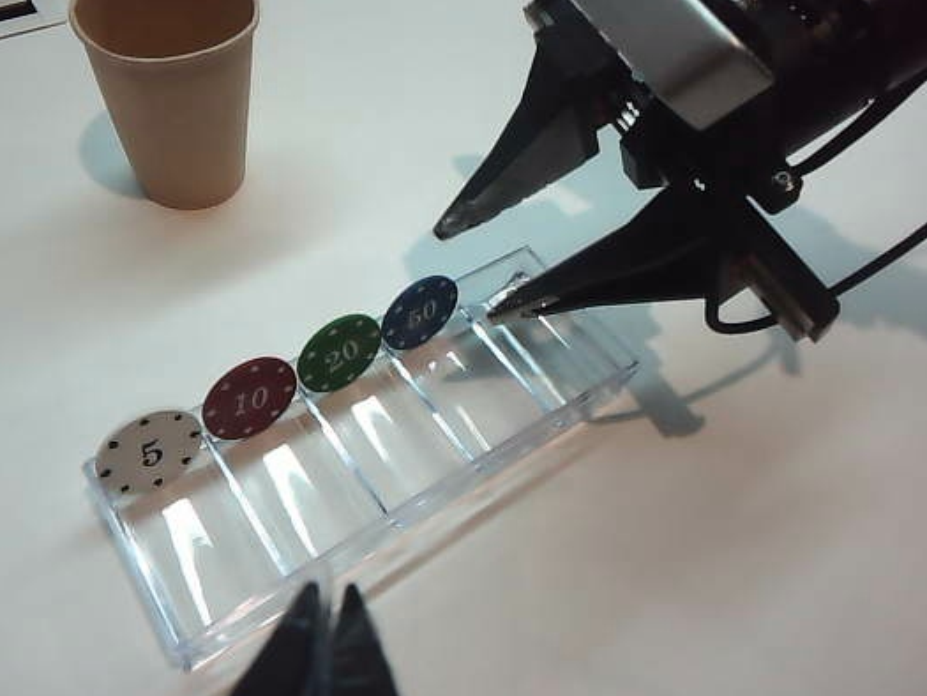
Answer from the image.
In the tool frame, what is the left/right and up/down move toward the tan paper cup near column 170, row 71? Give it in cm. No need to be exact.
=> 8 cm to the left, 0 cm up
